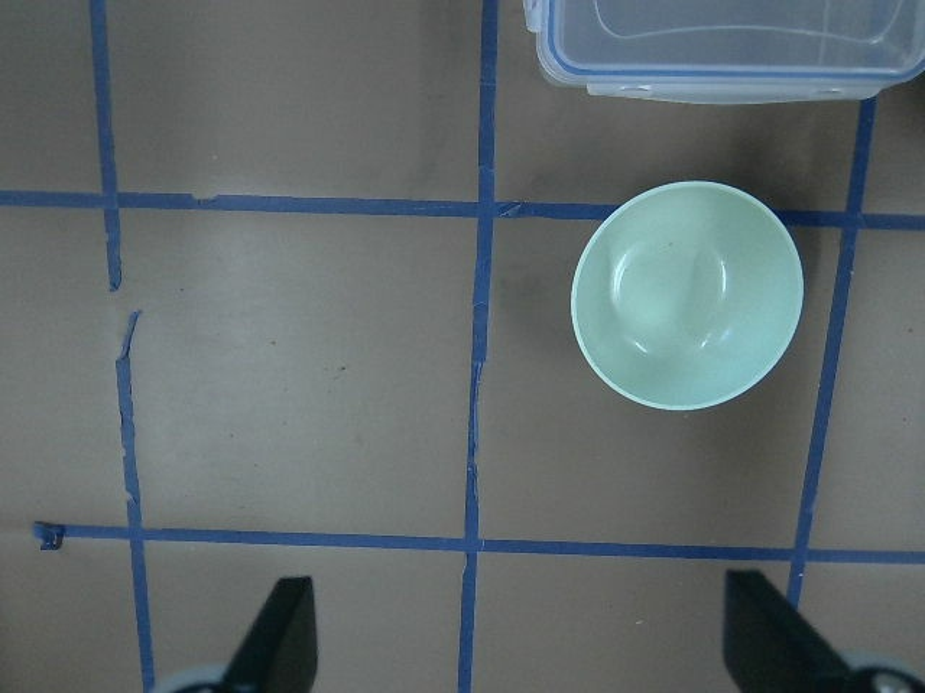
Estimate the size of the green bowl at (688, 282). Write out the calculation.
Physical size ≈ 13.3 cm
Edge pixels: (571, 295), (802, 295)
Size in the image = 802 - 571 = 231 px
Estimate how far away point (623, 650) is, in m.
0.505
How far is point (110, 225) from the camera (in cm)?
44.1
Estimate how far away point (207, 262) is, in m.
0.446
